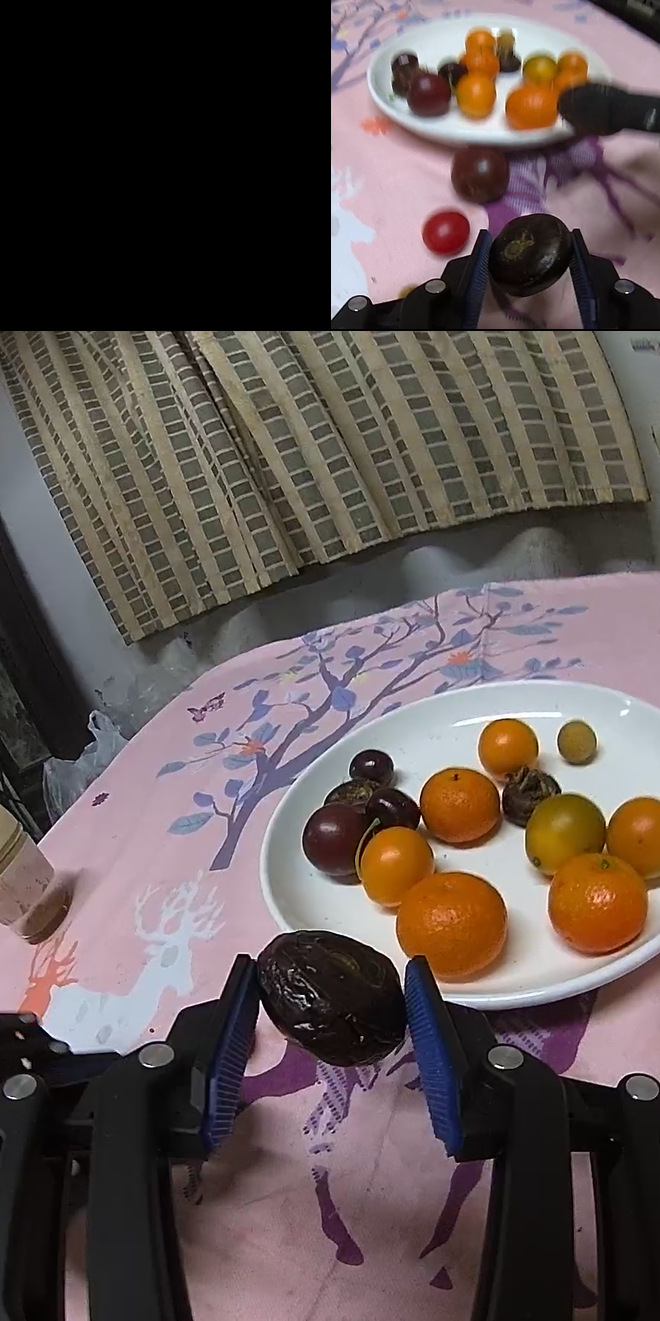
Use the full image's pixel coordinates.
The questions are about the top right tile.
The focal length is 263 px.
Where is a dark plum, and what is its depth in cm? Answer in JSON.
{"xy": [480, 174], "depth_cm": 16.5}
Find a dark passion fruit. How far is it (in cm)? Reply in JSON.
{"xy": [531, 260], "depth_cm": 10.3}
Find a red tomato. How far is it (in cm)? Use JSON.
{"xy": [446, 232], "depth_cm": 14.4}
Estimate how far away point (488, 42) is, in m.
0.27
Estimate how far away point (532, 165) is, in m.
0.21
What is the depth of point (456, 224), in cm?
14.8
